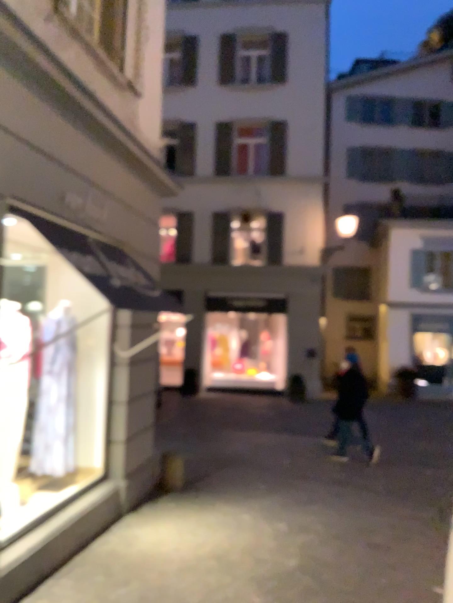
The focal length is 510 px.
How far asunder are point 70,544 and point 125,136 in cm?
366

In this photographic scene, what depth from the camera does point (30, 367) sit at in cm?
465

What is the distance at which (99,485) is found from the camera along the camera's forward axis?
16.2ft

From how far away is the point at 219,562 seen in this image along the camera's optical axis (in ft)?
13.8

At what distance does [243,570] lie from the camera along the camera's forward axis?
411 centimetres

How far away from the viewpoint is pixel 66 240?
3.78 meters

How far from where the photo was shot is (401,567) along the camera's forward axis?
4.30m

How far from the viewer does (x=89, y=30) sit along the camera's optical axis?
14.8ft

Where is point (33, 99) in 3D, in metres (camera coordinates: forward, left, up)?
(3.51, 1.32, 1.34)

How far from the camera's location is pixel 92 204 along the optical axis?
446 centimetres

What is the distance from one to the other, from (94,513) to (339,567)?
220cm

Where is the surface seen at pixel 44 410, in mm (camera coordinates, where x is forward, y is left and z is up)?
(4820, 1697, -1081)

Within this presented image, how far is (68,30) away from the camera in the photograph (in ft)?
13.6

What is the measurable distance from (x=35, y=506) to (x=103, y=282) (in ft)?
6.69

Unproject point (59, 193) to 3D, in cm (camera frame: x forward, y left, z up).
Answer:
(389, 126, 77)
